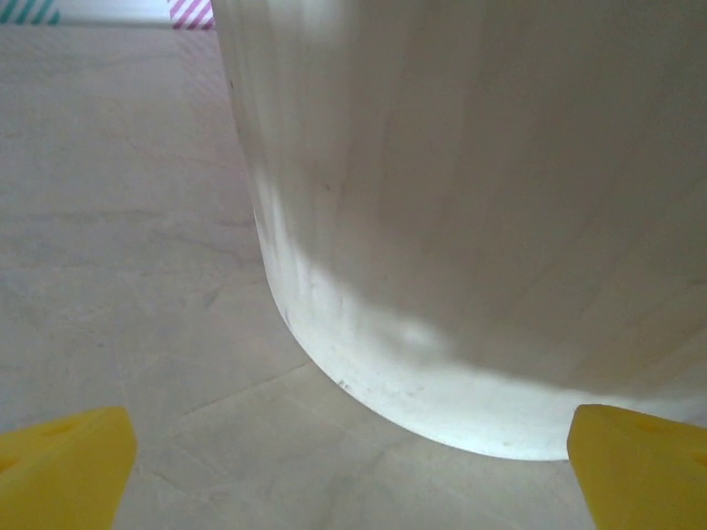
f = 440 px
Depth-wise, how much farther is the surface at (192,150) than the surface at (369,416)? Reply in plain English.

From the camera, the surface at (192,150) is more distant than the surface at (369,416) by 97 mm.

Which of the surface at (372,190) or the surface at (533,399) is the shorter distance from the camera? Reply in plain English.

When the surface at (372,190) and the surface at (533,399) are compared by distance to the camera, the closer is the surface at (372,190).

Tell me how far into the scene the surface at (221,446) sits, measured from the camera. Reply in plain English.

From the lens, the surface at (221,446) is about 153 mm away.

